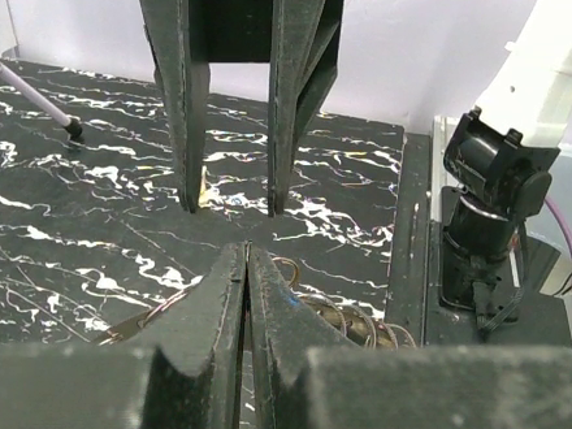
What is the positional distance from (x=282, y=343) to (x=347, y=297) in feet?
1.364

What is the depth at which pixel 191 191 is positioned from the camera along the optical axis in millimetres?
167

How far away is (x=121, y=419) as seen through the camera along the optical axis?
3.1cm

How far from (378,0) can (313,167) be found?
253 mm

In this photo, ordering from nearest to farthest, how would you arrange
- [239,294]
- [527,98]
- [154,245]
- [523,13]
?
1. [239,294]
2. [527,98]
3. [154,245]
4. [523,13]

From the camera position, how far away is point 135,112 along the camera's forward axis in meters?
0.730

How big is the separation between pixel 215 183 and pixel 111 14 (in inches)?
15.88

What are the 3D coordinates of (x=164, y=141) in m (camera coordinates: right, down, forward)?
(-0.164, -0.099, 0.677)

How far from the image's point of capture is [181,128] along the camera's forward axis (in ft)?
0.524

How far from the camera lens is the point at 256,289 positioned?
106 mm

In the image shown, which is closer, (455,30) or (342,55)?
(455,30)

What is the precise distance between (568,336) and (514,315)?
0.047 metres

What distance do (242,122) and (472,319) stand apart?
0.411m

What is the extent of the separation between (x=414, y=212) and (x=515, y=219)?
0.464 feet

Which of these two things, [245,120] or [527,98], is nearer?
[527,98]

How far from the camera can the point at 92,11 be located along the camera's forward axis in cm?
80.7

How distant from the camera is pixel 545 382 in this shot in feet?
0.111

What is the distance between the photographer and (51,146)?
0.644m

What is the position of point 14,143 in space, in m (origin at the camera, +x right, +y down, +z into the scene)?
(-0.355, -0.092, 0.639)

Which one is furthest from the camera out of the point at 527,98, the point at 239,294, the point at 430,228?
the point at 430,228

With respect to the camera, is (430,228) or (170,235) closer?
(170,235)

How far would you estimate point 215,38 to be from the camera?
0.654ft

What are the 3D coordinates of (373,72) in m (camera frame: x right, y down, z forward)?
(0.130, -0.212, 0.759)
